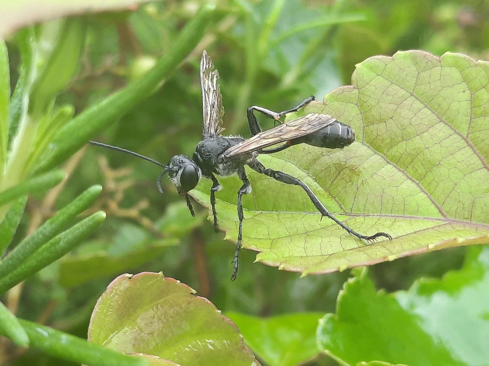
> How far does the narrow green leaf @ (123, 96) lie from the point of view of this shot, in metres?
0.056 m
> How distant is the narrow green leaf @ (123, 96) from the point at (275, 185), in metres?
0.019 m
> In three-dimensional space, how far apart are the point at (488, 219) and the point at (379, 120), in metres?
0.013 m
